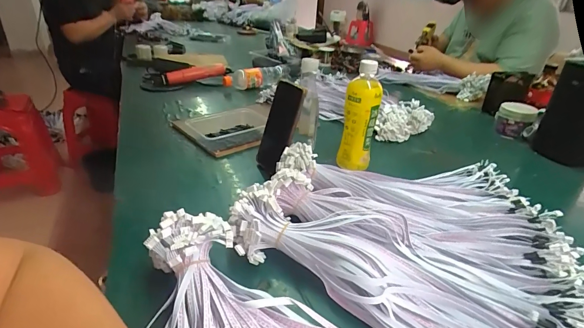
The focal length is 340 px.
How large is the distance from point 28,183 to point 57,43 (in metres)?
0.823

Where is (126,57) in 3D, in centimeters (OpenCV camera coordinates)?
(-69.5, -44.8, 143.1)

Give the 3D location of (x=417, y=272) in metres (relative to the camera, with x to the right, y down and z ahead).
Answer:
(0.146, 0.126, 0.395)

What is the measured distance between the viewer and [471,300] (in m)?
0.366

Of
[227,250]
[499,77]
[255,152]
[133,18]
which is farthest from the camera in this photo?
[133,18]

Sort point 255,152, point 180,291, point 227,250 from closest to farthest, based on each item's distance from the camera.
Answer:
point 180,291
point 227,250
point 255,152

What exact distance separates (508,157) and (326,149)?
422mm

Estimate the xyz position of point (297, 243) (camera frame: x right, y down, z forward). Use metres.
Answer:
(0.007, 0.097, 0.417)

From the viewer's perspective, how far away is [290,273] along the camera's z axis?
42.6cm

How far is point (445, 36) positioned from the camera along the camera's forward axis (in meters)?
1.376

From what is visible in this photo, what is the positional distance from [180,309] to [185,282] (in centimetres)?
2.7

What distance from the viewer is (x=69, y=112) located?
7.170 feet

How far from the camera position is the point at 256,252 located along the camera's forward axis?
0.437 metres

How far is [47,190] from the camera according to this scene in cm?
179.5

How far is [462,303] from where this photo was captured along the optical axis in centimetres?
36.2

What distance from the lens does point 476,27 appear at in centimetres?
110.5

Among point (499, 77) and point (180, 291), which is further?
point (499, 77)

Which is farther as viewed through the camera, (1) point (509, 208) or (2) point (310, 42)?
(2) point (310, 42)

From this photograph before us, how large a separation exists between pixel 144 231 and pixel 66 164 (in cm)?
190.5

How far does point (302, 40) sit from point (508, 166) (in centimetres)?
111.3

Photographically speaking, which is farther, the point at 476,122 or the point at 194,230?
the point at 476,122

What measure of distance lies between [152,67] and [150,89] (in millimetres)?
212

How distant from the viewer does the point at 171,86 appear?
1111 mm
